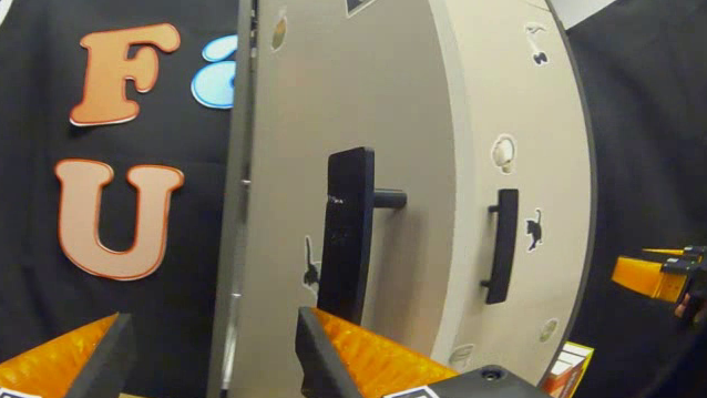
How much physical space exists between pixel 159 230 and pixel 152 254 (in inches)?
3.09

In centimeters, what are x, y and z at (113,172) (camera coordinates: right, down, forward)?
(-60.4, -6.6, 75.1)

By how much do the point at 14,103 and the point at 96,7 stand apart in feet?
1.459

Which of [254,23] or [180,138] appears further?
[180,138]

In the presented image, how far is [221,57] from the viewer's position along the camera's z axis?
2.806 feet

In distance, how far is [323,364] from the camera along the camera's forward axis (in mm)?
117

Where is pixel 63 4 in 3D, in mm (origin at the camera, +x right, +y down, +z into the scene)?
(-846, -694, 663)

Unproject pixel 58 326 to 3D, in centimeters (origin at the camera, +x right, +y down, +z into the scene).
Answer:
(-79.4, 48.0, 71.4)

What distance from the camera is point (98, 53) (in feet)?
2.365

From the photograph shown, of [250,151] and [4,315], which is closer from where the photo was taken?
[250,151]

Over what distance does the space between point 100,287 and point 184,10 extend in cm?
97.0

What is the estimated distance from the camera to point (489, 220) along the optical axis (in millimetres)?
442

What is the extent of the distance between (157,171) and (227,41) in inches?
18.37

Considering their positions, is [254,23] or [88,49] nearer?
[254,23]

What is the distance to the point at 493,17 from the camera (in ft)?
1.571

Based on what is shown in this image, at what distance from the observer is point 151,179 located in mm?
789

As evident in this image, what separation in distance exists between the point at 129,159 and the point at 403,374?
2.961 feet

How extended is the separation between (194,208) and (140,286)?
29.0 cm

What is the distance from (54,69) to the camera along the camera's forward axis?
0.661 m

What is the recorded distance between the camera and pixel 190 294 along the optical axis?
0.845 m

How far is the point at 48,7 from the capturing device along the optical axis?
63.5 cm
